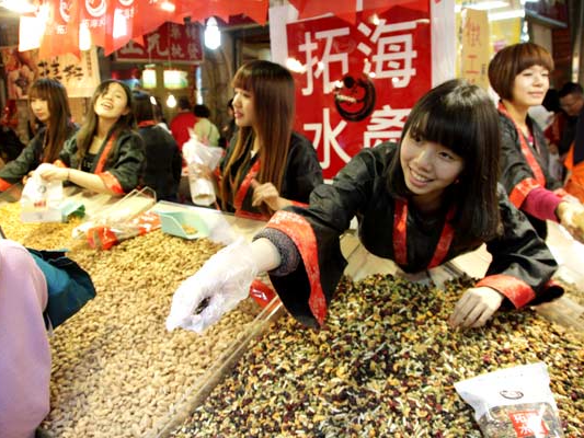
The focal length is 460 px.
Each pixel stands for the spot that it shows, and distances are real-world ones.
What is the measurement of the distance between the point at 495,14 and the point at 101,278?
85.5 inches

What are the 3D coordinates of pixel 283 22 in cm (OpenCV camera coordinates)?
(-4, -92, 217)

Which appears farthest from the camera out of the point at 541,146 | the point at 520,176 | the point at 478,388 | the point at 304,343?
the point at 541,146

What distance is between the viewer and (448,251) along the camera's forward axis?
4.26 feet

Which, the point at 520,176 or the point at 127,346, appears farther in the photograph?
the point at 520,176

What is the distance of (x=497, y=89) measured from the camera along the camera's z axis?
1.84 meters

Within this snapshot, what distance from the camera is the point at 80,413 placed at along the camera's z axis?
113cm

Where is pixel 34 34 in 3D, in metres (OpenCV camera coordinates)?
(-1.65, -1.19, 3.01)

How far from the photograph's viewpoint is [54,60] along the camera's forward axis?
3.61 meters

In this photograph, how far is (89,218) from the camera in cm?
216

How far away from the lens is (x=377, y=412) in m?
0.99

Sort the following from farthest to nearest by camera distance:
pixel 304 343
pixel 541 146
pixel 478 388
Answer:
1. pixel 541 146
2. pixel 304 343
3. pixel 478 388

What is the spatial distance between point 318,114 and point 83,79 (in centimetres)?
203

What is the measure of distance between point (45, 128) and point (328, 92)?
69.0 inches

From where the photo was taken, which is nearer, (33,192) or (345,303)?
(345,303)

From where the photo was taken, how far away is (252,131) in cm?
202

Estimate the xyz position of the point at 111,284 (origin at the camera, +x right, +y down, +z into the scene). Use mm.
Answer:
(-623, 225, 1613)

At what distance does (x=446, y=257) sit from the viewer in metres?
1.34

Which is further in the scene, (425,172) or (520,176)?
(520,176)

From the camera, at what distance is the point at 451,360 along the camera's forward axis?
1.10 meters

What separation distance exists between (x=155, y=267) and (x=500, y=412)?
1.20 metres

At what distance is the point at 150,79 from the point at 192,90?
717 millimetres

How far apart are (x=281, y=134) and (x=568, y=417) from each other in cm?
134
